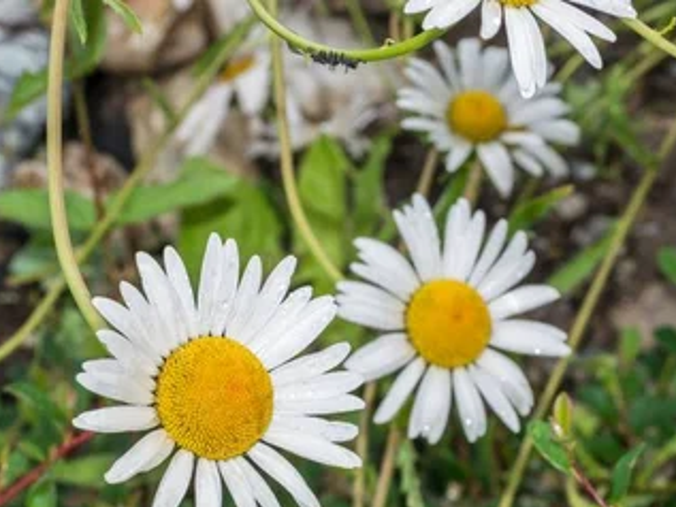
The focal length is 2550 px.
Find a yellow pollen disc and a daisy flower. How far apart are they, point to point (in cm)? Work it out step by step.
Yellow pollen disc: at (214, 397), depth ~ 36.6 cm
Daisy flower: at (220, 388), depth ~ 36.6 cm
Gap across the image ~ 0.2 cm
Depth gap = 36.6 - 36.6 = 0.0 cm
Straight-line distance = sqrt(gap across the image**2 + depth gap**2) = sqrt(0.2**2 + 0.0**2) = 0.2 cm
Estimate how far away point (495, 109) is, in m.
0.469
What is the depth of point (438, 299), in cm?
41.4
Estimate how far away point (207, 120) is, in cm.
54.4
